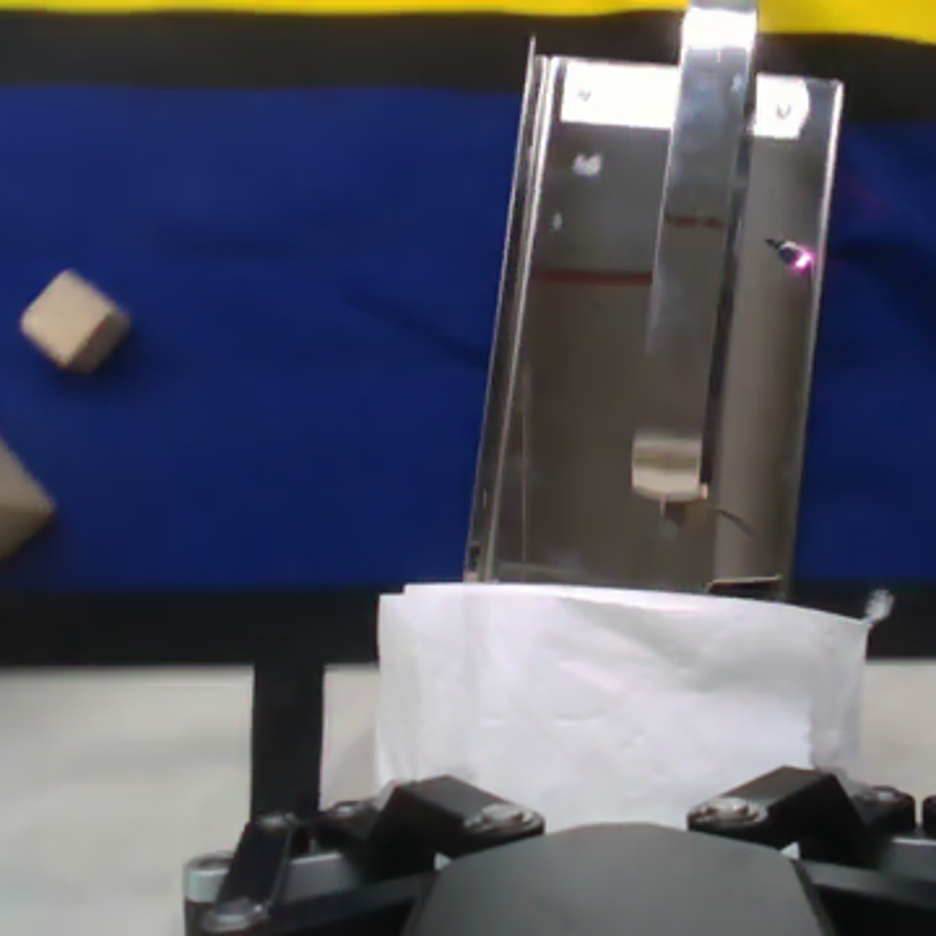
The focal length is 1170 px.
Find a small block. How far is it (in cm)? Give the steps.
Position in the image: (76, 323)
Edge pixels: (44, 354), (103, 295)
Apparent span = √((103 − 44)² + (354 − 295)²) = 83 px
Physical span ≈ 2.4 cm
Distance from the camera = focal length × physical span ÷ apparent span = 1170 × 2.4 ÷ 83 = 33.8 cm
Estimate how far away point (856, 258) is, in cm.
38.0
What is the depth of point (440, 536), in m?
0.366
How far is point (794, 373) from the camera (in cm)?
37.1
